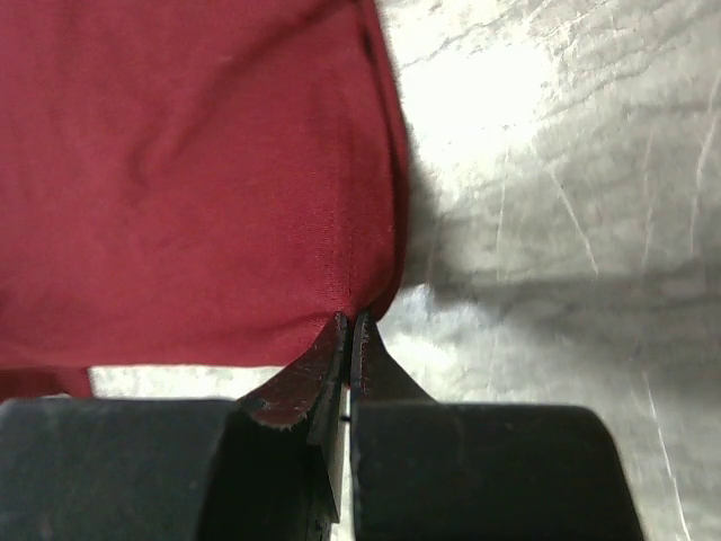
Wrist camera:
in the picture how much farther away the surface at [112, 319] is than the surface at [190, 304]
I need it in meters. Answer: 0.052
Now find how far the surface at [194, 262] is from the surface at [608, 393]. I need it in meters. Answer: 0.197
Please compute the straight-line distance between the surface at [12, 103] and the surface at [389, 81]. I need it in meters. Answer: 0.251
